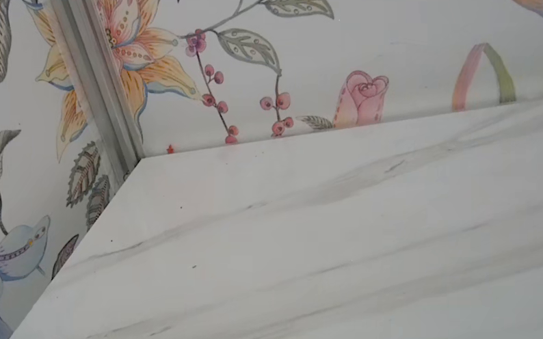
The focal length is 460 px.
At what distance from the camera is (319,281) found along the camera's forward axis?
29.8 cm

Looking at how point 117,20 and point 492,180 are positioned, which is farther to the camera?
point 117,20

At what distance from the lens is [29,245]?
39.8 centimetres

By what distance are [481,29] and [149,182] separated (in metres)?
0.33

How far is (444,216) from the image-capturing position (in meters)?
0.34

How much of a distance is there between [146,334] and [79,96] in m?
0.32

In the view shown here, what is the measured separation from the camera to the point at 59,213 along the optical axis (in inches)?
17.60

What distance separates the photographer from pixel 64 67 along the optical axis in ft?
1.59

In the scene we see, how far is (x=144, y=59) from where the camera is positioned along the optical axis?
527 mm

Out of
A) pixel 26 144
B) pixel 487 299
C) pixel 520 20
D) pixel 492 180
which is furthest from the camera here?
pixel 520 20

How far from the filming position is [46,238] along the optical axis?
42.2 cm

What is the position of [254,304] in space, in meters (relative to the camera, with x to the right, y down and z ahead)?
(-0.012, 0.080, 0.288)

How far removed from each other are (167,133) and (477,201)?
34.6 centimetres

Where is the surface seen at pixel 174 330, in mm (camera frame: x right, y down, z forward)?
(-61, 95, 277)

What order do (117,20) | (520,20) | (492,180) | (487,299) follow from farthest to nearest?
(117,20), (520,20), (492,180), (487,299)

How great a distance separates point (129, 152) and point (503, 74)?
0.38m

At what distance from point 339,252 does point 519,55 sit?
27.0cm

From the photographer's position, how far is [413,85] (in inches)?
19.80

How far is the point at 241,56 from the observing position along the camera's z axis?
51.1cm

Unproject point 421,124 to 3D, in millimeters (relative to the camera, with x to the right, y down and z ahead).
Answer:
(124, -34, 456)

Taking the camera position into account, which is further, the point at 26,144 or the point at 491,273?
the point at 26,144

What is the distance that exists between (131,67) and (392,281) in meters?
0.38
